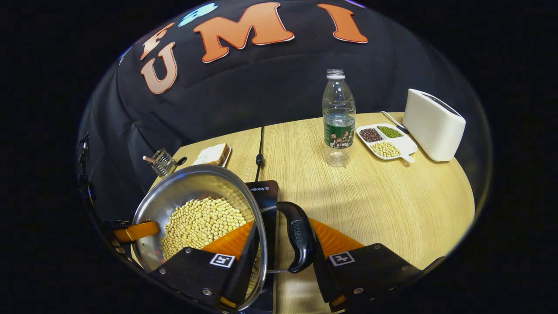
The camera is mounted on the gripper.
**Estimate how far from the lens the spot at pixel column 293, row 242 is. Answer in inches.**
3.6 inches

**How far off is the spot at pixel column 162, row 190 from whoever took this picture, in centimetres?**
16.8 centimetres

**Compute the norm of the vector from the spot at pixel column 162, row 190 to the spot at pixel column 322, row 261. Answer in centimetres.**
25.1 centimetres

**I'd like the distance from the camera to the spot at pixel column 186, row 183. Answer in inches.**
7.3 inches

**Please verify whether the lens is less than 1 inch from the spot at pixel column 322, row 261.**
no

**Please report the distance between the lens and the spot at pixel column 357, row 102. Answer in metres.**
0.457 metres

